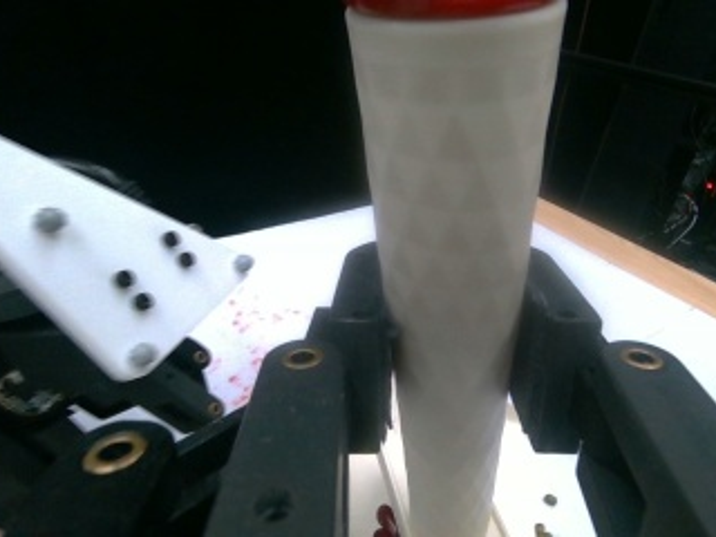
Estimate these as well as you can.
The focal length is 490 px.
> I'd like the distance from the camera to the white brush handle @ <457, 202>. I need it in mm. Roughly is fine.
Somewhere near 65mm.
> From where this photo was taken, how far away is the spot at pixel <571, 374>? I need it in mm. Roughly is fine.
75mm or so.
> How far away from the viewer does the spot at pixel <708, 381> sit? I need it in mm. Roughly is fine.
Its depth is about 294mm.
> Give me the depth of the spot at pixel <81, 374>. I need it in mm. Roughly is fine.
137mm or so.
> the depth at the spot at pixel <390, 231>? I need it in mm. Roughly is fine.
Maybe 75mm.
> Who's closer to the camera, the spot at pixel <399, 370> or the spot at pixel <14, 448>?
It looks like the spot at pixel <399, 370> is nearer.
